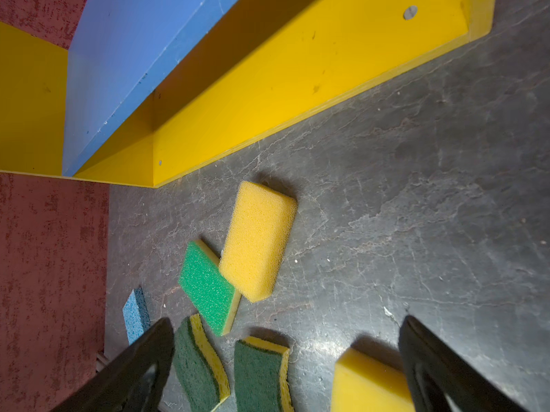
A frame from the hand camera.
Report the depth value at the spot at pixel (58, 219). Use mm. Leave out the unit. 635
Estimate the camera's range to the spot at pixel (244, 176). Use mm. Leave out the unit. 308
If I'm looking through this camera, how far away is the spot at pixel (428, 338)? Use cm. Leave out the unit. 7.9
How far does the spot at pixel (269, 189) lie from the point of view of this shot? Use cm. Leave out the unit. 25.0
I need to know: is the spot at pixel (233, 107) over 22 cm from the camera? yes
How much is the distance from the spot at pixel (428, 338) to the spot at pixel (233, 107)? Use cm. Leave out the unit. 30.5
